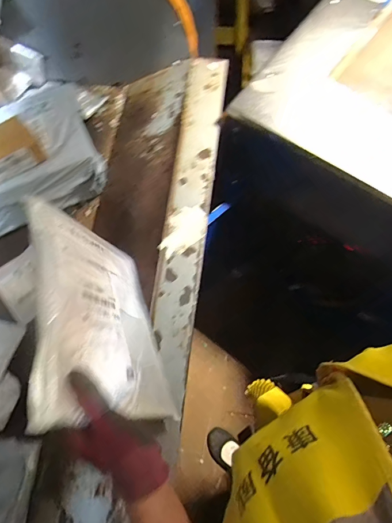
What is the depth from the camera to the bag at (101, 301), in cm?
44.3
